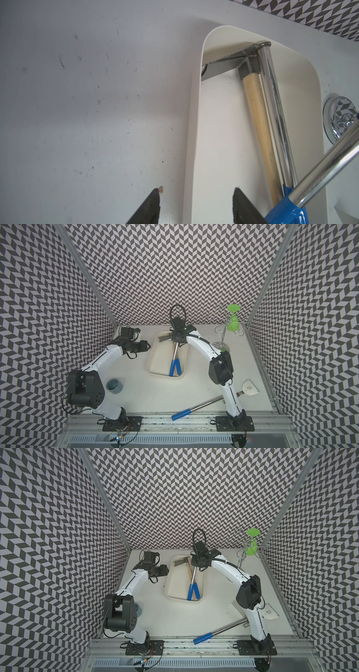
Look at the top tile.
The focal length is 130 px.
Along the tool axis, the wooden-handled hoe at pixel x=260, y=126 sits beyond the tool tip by 151 mm.
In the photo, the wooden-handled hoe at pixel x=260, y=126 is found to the right of the gripper.
